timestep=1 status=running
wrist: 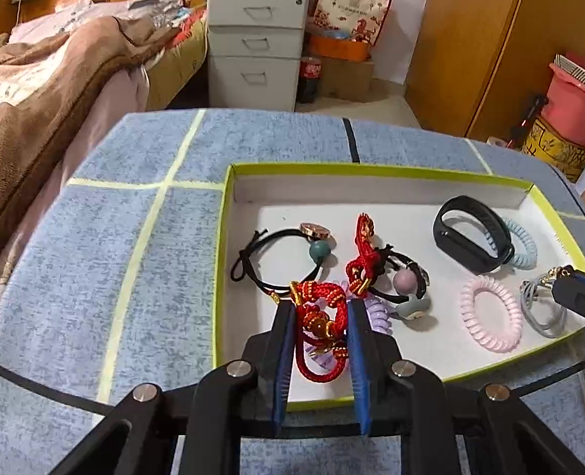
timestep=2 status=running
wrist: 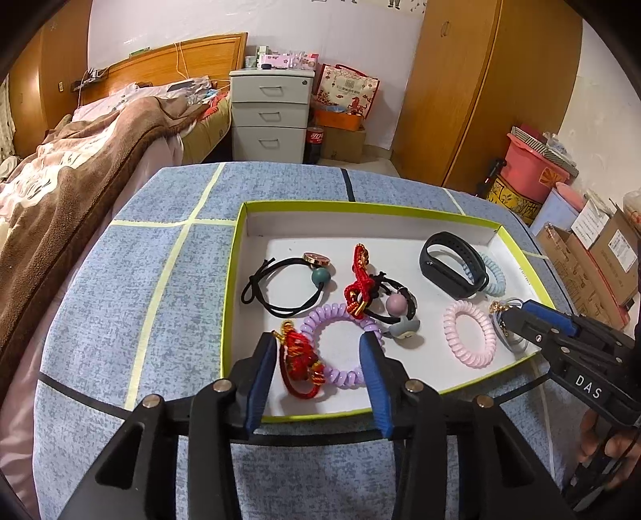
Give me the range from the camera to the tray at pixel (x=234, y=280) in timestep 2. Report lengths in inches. 5.7
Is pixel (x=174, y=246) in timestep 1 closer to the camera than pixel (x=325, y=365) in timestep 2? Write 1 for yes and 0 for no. 0
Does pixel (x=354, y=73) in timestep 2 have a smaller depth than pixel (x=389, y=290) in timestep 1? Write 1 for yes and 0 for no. 0
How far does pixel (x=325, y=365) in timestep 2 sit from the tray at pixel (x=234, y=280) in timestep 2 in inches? 2.9
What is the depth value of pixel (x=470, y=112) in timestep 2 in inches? 26.3
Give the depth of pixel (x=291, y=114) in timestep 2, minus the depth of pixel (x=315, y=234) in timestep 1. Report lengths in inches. 32.2
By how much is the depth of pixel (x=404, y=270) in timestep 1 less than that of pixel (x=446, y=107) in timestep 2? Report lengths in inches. 24.6
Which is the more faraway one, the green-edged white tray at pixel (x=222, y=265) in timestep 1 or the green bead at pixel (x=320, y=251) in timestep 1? green bead
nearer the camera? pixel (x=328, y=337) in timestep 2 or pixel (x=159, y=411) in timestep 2 pixel (x=159, y=411) in timestep 2
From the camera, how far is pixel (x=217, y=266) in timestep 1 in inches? 5.9
